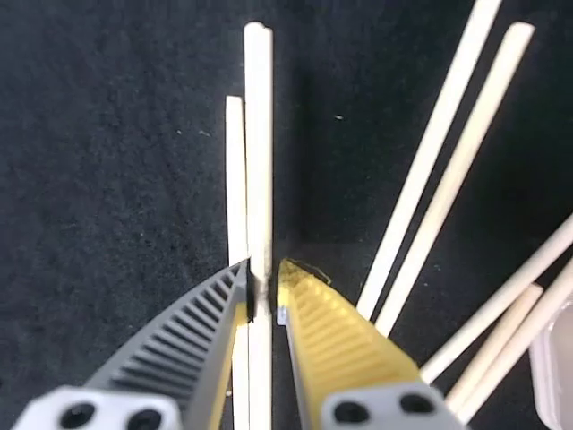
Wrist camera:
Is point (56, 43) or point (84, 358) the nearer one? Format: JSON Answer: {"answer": "point (56, 43)"}
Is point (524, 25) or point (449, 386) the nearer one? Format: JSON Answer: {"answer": "point (524, 25)"}
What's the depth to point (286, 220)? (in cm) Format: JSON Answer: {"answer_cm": 12.9}
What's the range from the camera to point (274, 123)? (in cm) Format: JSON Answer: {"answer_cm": 11.7}
